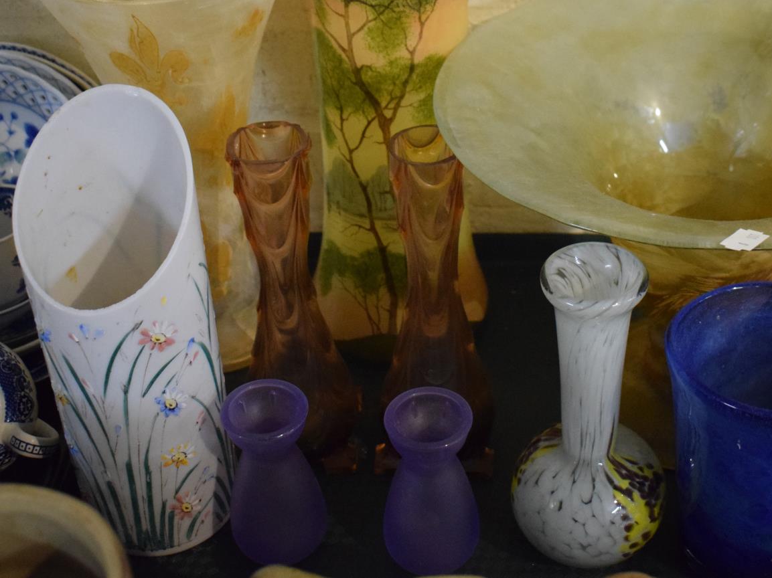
Depth reading at the frosted purple vase @ (x=272, y=473)?
Answer:
857mm
How far off is the large amber glass bowl @ (x=707, y=130) from whoever took this picture?
Answer:
965mm
Where along the depth axis is the white mottled glass bottle vase @ (x=590, y=449), counting from the camera?
Answer:
852mm
